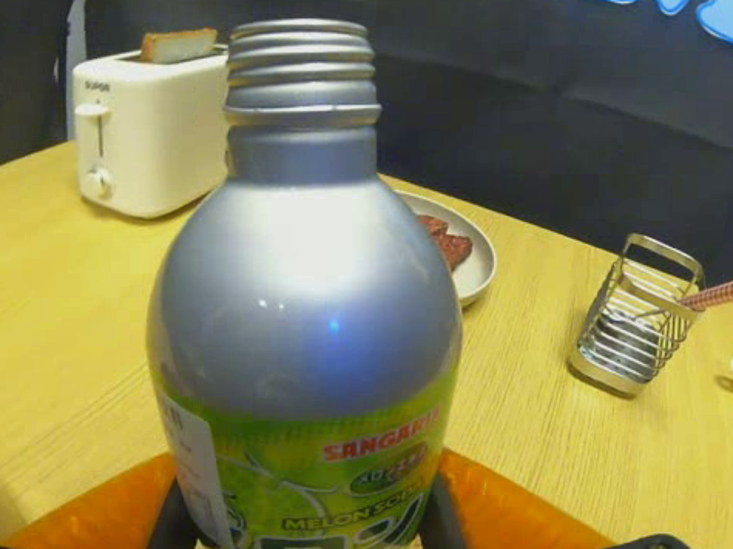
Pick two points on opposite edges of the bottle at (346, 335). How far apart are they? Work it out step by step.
Physical size ≈ 5.6 cm
Endpoints: (153, 298), (459, 357)
Apparent size = sqrt((459 - 153)^2 + (357 - 298)^2) = 312 px
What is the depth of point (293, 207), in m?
0.083
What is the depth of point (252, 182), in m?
0.086
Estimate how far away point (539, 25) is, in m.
0.548
